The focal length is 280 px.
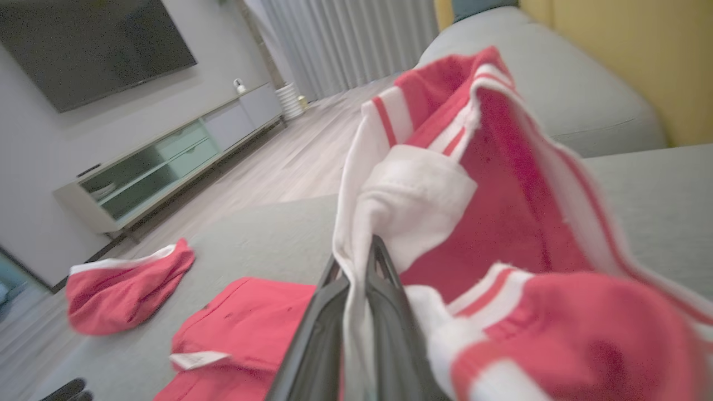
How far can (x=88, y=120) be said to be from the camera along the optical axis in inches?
71.91

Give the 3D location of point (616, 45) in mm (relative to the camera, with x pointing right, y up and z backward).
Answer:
(530, 361, -528)

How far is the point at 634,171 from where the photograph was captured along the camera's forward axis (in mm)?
237

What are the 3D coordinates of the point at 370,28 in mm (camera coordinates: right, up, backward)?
(153, 2253, -3142)

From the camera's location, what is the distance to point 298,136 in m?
2.494

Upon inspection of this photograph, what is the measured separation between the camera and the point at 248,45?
3.084 meters

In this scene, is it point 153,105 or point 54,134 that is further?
point 153,105

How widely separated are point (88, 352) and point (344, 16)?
3806 mm

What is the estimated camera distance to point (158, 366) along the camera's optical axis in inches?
10.23

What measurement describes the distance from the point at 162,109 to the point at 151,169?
64.9 centimetres

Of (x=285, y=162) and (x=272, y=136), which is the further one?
(x=272, y=136)

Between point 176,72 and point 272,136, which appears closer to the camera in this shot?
point 176,72

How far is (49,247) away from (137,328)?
212.2 centimetres

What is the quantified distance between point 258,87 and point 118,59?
1138 mm

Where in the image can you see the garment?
[501,211]

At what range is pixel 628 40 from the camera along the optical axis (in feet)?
1.573

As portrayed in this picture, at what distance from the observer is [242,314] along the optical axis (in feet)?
0.785

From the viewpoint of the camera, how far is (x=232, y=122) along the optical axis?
8.117 ft
